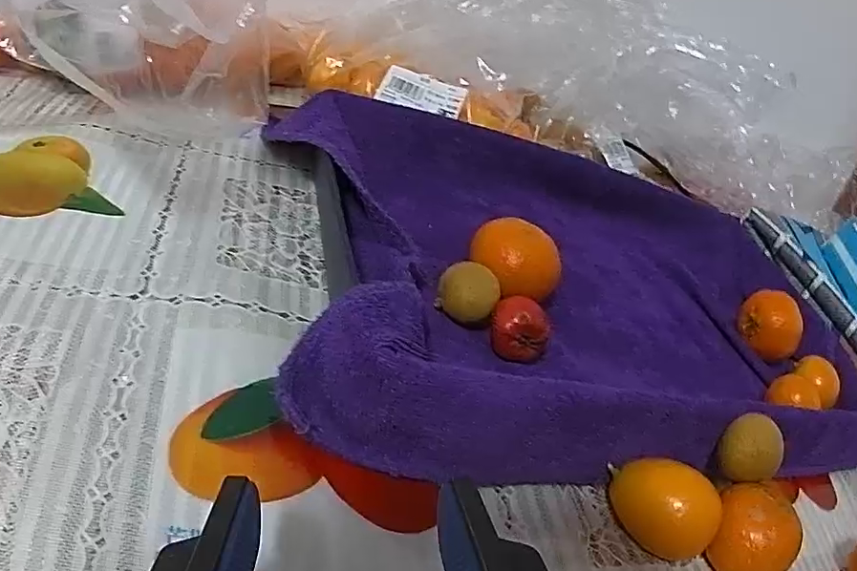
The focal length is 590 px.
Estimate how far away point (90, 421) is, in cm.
15.8
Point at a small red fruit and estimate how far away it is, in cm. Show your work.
Pixel: (520, 325)
Edge pixels: (519, 361), (522, 297)
Size in pixels = sqrt((522 - 519)^2 + (361 - 297)^2) = 64 px
Actual size: about 2.4 cm
Distance = focal length * actual size / size in pixels = 590 * 2.4 / 64 = 22.1 cm
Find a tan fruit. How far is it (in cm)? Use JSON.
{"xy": [748, 454], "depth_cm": 17.6}
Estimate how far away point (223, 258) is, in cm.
22.5
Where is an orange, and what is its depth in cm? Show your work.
Pixel: (514, 247)
Edge pixels: (487, 222), (550, 292)
Size in pixels = sqrt((550 - 487)^2 + (292 - 222)^2) = 94 px
Actual size: about 4.0 cm
Distance = focal length * actual size / size in pixels = 590 * 4.0 / 94 = 25.1 cm
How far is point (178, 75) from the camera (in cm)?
27.9
